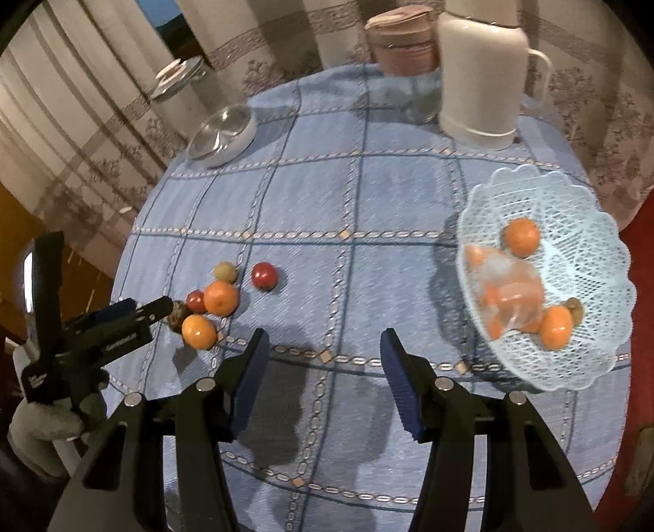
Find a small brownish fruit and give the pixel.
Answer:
(576, 308)

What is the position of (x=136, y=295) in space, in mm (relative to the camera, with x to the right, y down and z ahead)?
(-305, 46, 332)

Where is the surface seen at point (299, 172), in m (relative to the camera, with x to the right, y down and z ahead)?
(-0.037, -0.129, 0.340)

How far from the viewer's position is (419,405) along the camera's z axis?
0.233 feet

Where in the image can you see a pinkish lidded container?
[403,42]

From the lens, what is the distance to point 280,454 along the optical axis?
196 millimetres

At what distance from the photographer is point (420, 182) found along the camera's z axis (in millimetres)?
281

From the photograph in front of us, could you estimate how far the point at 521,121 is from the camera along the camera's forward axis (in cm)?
28.4

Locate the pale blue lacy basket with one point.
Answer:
(586, 230)

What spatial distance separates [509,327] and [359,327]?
0.134 meters

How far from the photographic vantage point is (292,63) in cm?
43.7

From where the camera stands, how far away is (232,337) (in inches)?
10.54

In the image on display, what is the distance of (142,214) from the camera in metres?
0.396

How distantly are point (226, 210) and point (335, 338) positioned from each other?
0.243 meters

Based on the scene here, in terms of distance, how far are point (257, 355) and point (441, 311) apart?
0.179 meters

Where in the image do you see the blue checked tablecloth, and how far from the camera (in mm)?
(368,204), 288 mm

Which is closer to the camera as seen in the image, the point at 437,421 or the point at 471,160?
the point at 437,421

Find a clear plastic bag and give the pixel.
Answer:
(509, 289)

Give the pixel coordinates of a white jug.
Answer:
(481, 74)

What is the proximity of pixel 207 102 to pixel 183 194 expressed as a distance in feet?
0.587

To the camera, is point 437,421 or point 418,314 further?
point 418,314

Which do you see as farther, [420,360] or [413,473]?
[413,473]

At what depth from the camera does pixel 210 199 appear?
374 mm
